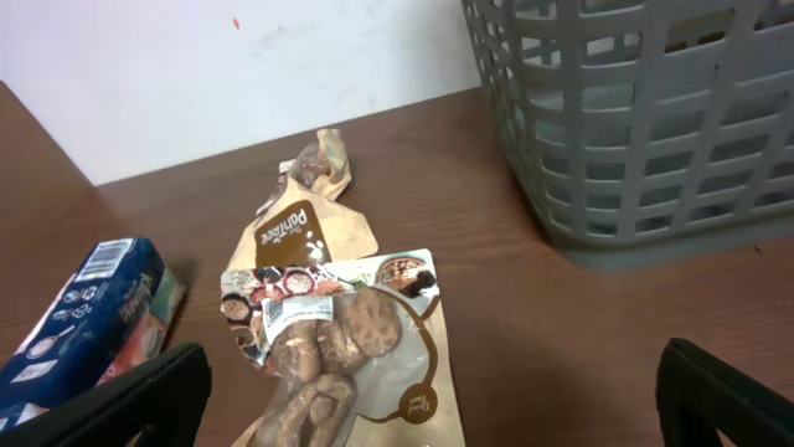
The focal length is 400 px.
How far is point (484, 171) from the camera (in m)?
0.427
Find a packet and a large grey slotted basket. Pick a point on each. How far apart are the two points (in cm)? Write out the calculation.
Packet: at (338, 323), depth: about 25.8 cm
Large grey slotted basket: at (638, 87), depth: about 17.4 cm
Offset in the image plane: about 18.9 cm
Depth offset = 25.8 - 17.4 = 8.4 cm
Distance = sqrt(offset in the image plane^2 + depth offset^2) = sqrt(18.9^2 + 8.4^2) = 20.7 cm
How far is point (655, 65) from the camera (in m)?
0.165
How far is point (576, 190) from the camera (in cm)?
23.5
